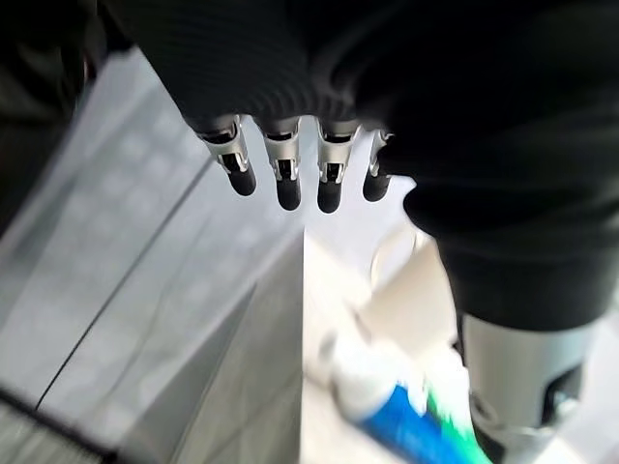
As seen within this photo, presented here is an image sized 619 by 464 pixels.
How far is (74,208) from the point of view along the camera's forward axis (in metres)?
0.546

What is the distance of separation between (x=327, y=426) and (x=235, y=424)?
0.081 meters

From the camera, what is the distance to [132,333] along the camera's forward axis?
0.617m

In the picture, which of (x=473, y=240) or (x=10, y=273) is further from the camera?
(x=10, y=273)

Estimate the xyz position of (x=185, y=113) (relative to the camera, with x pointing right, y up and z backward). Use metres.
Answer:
(-0.041, 0.042, -0.094)

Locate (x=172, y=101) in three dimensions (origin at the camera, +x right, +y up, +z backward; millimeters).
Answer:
(-245, 254, -517)

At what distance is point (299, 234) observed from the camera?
0.598 meters

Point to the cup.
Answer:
(416, 280)

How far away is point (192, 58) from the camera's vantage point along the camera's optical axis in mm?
67

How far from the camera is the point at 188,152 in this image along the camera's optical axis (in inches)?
21.32

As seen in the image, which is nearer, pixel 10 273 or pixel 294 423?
pixel 294 423

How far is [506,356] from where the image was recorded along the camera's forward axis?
0.220ft

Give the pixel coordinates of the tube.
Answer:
(406,430)

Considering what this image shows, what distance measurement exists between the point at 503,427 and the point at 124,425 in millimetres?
824

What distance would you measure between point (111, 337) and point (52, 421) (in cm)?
24.5

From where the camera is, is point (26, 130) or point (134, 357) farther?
point (134, 357)

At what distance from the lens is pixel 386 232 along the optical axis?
2.023 ft

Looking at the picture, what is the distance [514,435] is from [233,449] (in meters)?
0.178

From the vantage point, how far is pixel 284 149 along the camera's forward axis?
0.151m
